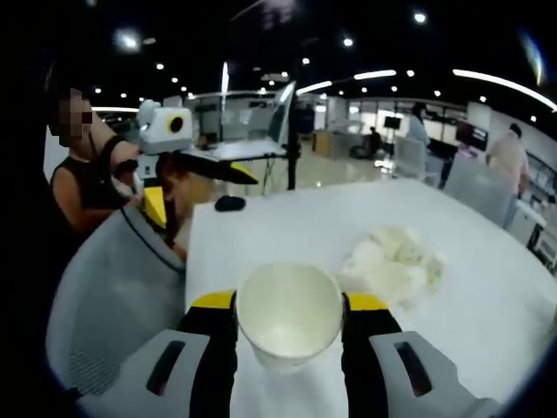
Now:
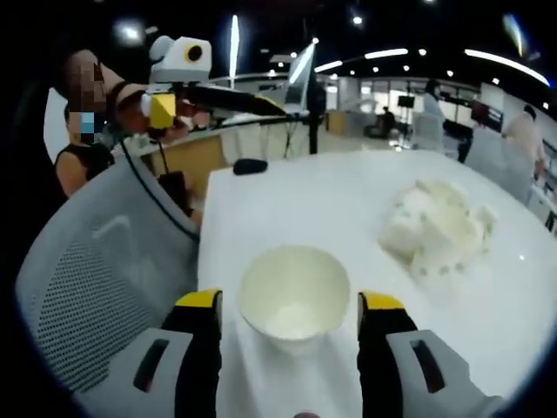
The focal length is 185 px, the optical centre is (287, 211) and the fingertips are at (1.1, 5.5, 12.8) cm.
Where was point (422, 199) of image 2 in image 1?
[370, 252]
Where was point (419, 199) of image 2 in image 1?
[367, 252]
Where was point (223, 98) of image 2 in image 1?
[204, 165]
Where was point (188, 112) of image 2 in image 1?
[175, 173]
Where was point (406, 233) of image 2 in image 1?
[349, 283]
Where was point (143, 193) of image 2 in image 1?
[134, 237]
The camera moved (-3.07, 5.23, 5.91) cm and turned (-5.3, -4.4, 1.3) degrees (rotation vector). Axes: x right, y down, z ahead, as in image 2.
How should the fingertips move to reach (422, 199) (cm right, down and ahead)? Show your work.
Match in image 1: (370, 252)
Lens distortion: too large to triangulate
Depth by eye ~ 21.5 cm
Right of the camera ~ 19.4 cm
Down from the camera ~ -1.7 cm
Offset = (right, down, depth) - fingertips = (19.4, -1.7, 21.5) - (1.1, 5.5, 12.8) = (18.3, -7.2, 8.7) cm
Between the fingers? no
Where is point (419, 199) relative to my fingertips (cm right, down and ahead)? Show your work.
Match in image 1: (367, 252)
Lens distortion: too large to triangulate
Depth by eye ~ 21.6 cm
Right of the camera ~ 18.8 cm
Down from the camera ~ -1.7 cm
Offset = (right, down, depth) - fingertips = (18.8, -1.7, 21.6) - (1.1, 5.5, 12.8) = (17.7, -7.2, 8.8) cm
Between the fingers? no
